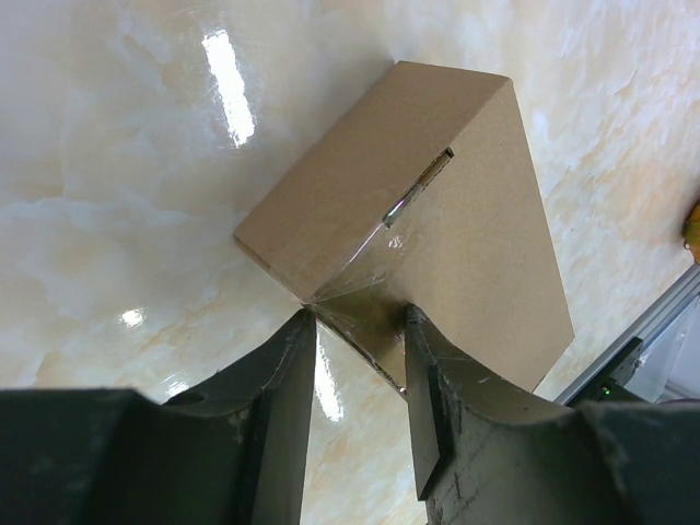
The surface at (349, 420) nearer to the lens than the surface at (81, 92)?

no

Can you tell how far the surface at (372, 324) is from the camera?

13.4cm

need distance the surface at (349, 420) to the surface at (243, 185)

15.0cm

How far are the surface at (374, 412) and the surface at (81, 92) from each other?

20.8cm

What depth would a depth sensor at the camera report for the surface at (243, 185)?

14.5cm

